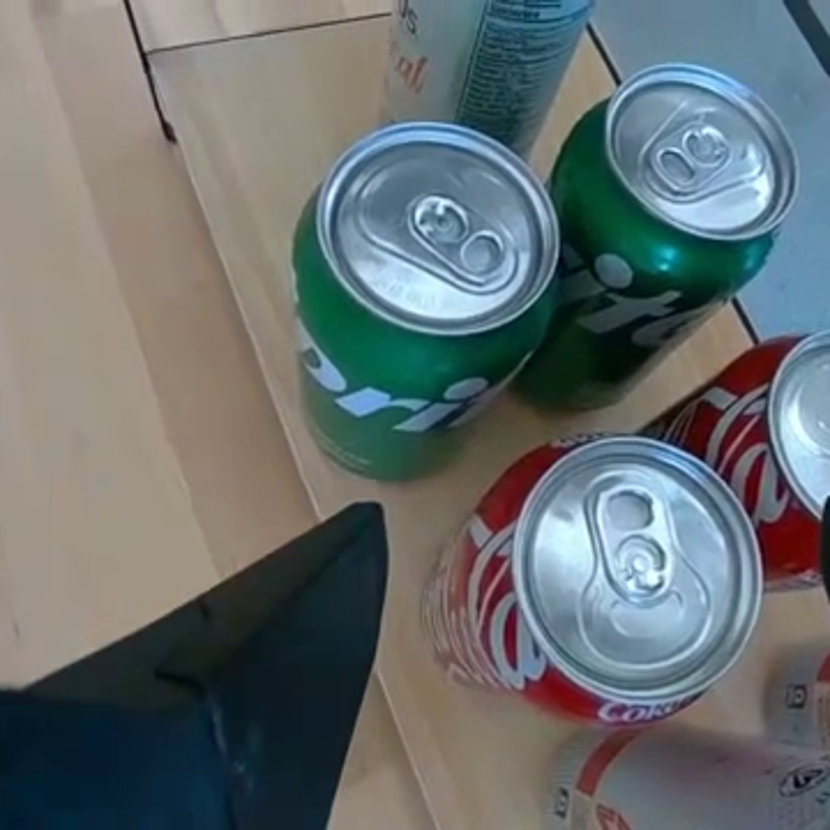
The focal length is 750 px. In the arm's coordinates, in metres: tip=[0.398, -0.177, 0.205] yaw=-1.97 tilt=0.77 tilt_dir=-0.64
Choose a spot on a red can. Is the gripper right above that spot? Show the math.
Red can: at (605, 579)
Where the gripper would land: (523, 590)
Error right in the picture ≈ 0.017 m
Error up in the picture ≈ 0.003 m
Picture right, in the arm's axes = (cos(yaw), sin(yaw)) = (cos(-1.97), sin(-1.97)) = (-0.389, -0.921)
Picture up, in the arm's axes = (-sin(yaw), cos(yaw)) = (0.921, -0.389)
Move = error right × picture right + error up × picture up = 0.017 × (-0.389, -0.921) + 0.003 × (0.921, -0.389) = (-0.004, -0.017) m
New position = tip + move = (0.398, -0.177) + (-0.004, -0.017) = (0.394, -0.194) m
Length of the move = √((-0.004)² + (-0.017)²) = 0.017 m
Lined up (within 0.02 m)? 0.017 < 0.02, so yes
